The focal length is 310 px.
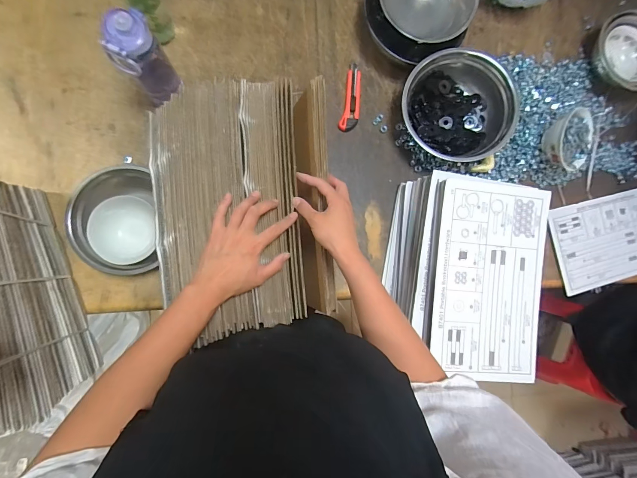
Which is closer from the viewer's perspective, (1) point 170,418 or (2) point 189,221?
(1) point 170,418

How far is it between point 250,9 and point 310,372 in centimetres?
80.2

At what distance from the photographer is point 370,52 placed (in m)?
0.759

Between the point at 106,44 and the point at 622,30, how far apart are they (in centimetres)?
119.2

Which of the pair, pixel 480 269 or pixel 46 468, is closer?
pixel 46 468

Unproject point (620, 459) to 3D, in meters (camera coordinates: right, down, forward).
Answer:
(1.393, 1.018, 1.416)

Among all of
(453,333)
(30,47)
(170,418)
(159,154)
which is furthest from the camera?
(30,47)

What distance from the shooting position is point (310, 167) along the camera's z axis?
511 mm

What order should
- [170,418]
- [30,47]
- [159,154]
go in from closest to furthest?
[170,418], [159,154], [30,47]

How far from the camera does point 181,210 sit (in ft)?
1.505

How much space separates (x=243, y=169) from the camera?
18.64 inches

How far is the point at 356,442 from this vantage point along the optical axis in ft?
0.709

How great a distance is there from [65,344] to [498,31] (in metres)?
1.202

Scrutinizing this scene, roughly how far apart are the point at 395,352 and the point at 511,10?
96.6cm

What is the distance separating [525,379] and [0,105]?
1.209m

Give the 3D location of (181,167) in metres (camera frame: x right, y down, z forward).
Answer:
(-0.205, -0.107, 0.461)

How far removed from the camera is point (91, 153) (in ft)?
2.171

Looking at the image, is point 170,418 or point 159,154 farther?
point 159,154

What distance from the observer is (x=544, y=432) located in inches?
68.27

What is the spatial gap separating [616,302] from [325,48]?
1.157m

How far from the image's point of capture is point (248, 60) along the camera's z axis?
0.710 meters

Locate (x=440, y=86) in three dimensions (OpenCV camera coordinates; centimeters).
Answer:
(28.6, -35.7, 72.2)

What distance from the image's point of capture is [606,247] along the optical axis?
82.4cm
